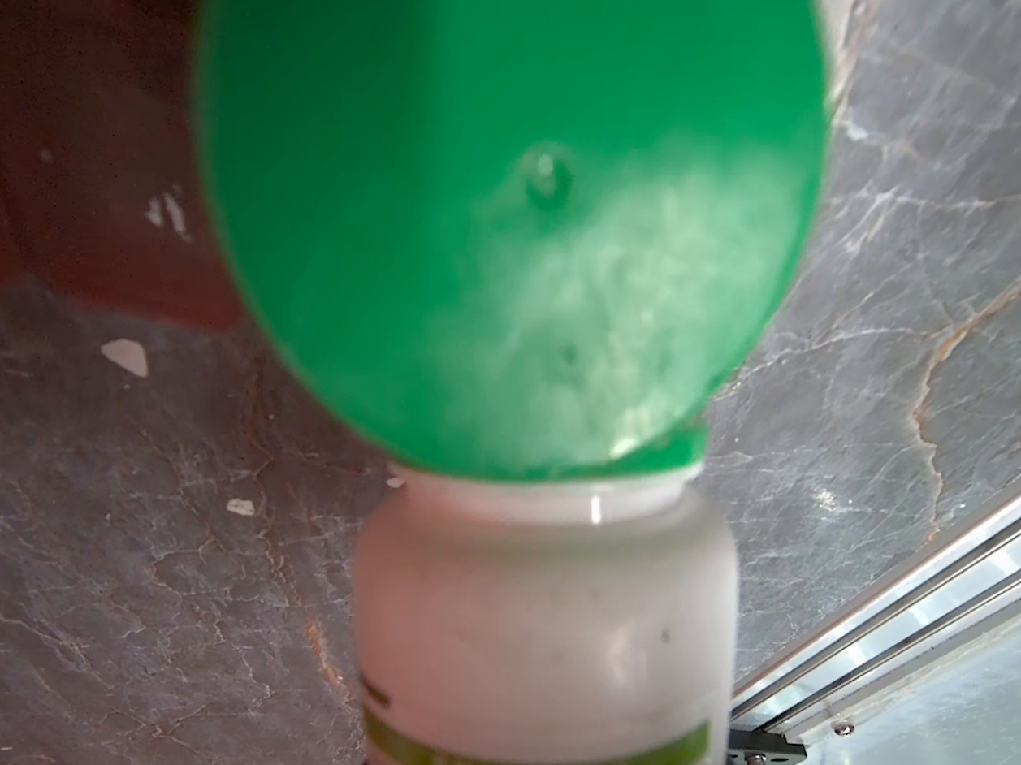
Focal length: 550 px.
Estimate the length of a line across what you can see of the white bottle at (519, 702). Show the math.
Actual size ≈ 4.1 cm
Edge pixels: (365, 702), (728, 702)
Size in pixels = 728 − 365 = 363 px
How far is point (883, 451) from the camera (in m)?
0.151
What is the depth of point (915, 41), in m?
0.085
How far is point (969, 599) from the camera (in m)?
0.217
